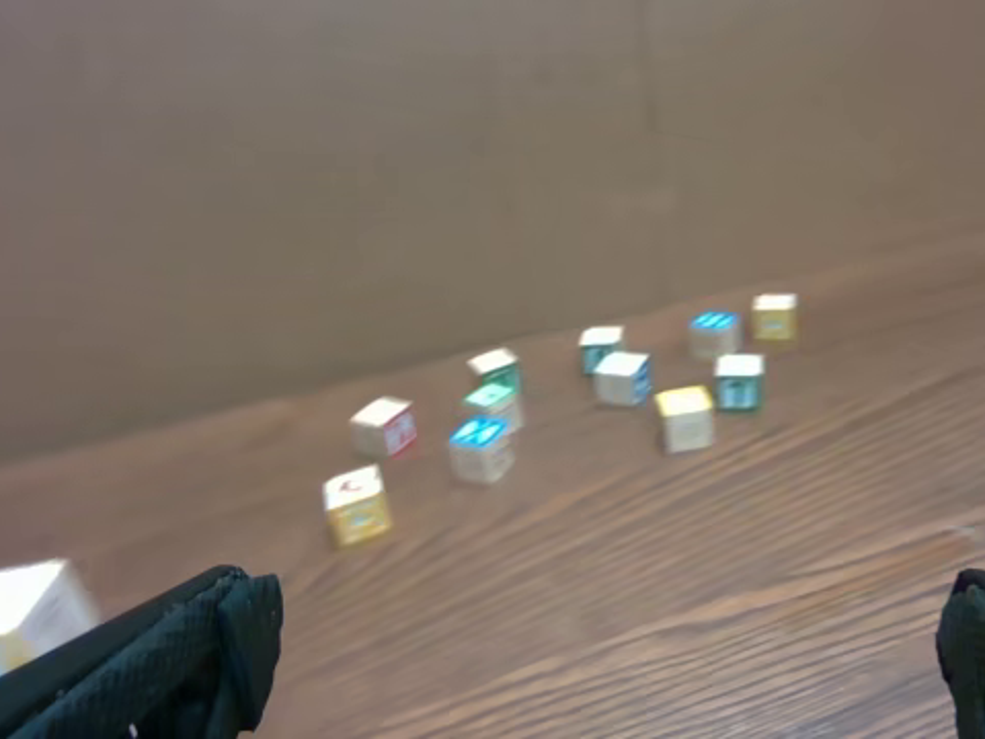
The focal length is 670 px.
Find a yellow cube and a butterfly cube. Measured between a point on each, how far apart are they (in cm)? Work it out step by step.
Yellow cube: pixel (356, 491), depth ≈ 39.9 cm
Butterfly cube: pixel (624, 378), depth ≈ 50.0 cm
Offset across the image ≈ 18.0 cm
Depth offset = 50.0 - 39.9 = 10.1 cm
Total distance = sqrt(offset across the image^2 + depth offset^2) = sqrt(18.0^2 + 10.1^2) = 20.6 cm
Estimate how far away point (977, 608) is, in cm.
8.5
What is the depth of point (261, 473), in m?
0.488
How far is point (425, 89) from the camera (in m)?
0.533
